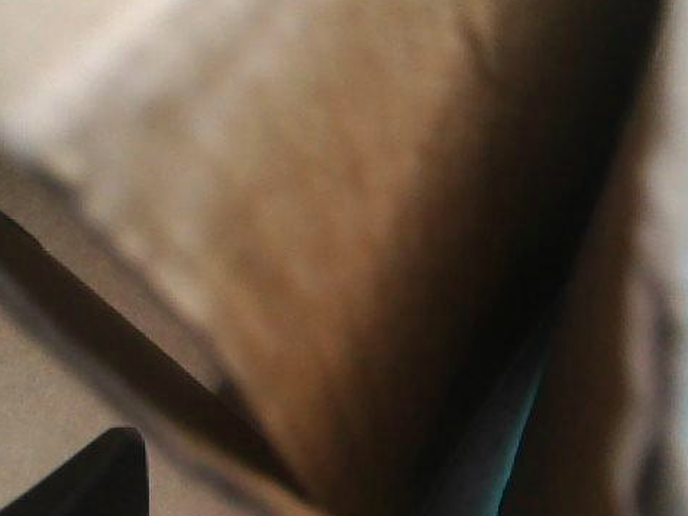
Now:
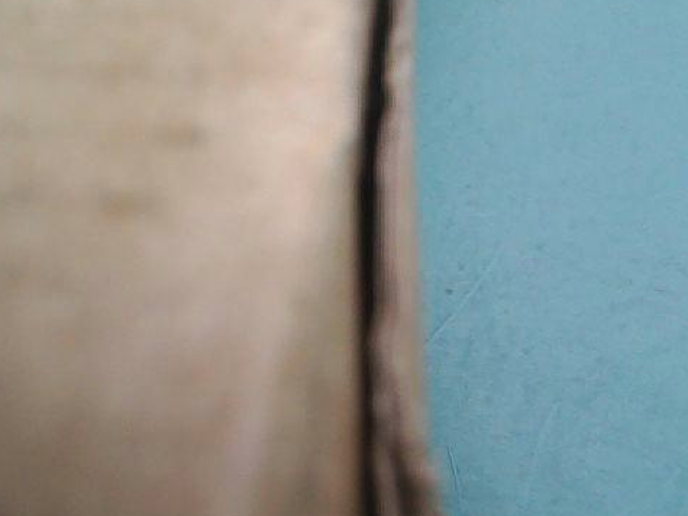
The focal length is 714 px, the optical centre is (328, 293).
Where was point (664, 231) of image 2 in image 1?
out of view
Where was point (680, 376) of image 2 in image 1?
out of view
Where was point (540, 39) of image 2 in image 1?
out of view
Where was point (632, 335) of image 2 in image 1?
out of view
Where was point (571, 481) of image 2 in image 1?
out of view
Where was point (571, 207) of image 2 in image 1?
out of view
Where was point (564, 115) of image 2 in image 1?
out of view
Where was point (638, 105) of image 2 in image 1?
out of view
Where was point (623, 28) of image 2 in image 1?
out of view
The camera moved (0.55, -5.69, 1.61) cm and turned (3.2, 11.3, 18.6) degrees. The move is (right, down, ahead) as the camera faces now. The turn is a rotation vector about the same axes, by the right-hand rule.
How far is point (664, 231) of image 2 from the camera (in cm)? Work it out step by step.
In image 1: out of view, so can't triangulate
Estimated depth ~ 22.9 cm
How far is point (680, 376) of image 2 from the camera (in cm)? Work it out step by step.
In image 1: out of view, so can't triangulate
Estimated depth ~ 21.5 cm
